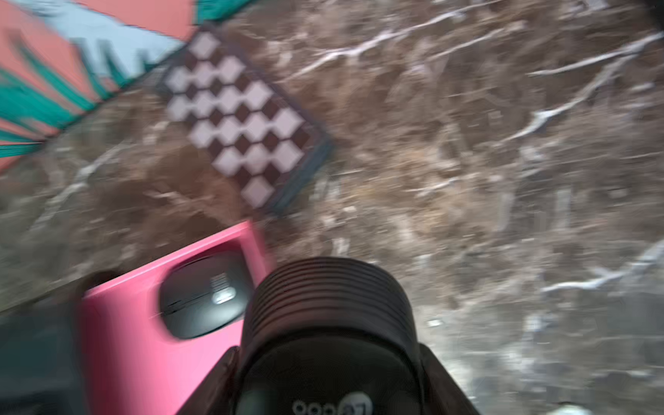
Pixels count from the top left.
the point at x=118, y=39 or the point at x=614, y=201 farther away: The point at x=118, y=39.
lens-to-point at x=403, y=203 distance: 0.317 m.
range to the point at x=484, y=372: 0.285 m.
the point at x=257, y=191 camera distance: 0.316 m.
